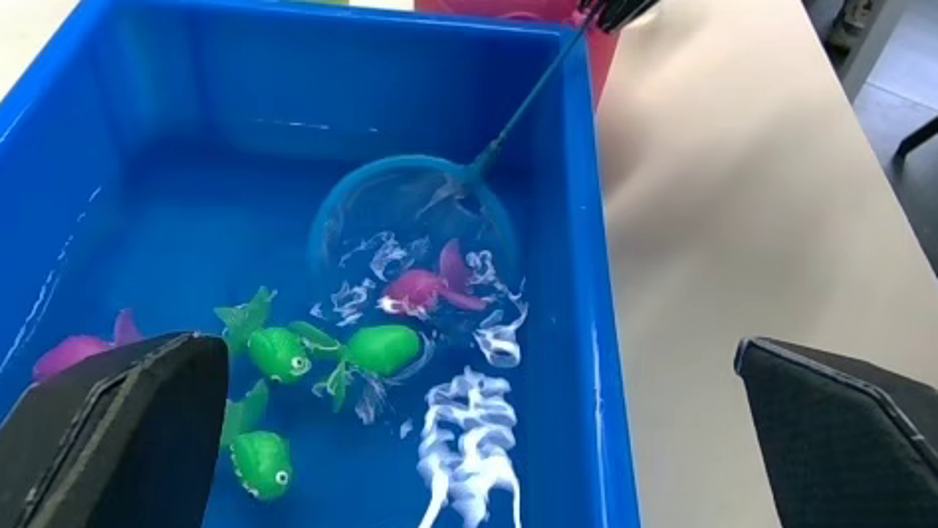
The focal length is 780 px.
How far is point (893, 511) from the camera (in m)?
0.07
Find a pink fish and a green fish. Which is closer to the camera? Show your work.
Pink fish: at (413, 292), depth ≈ 25.5 cm
Green fish: at (276, 348), depth ≈ 23.1 cm
Comparison: 23.1 < 25.5
Answer: green fish
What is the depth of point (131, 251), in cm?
28.1
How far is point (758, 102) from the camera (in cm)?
41.9
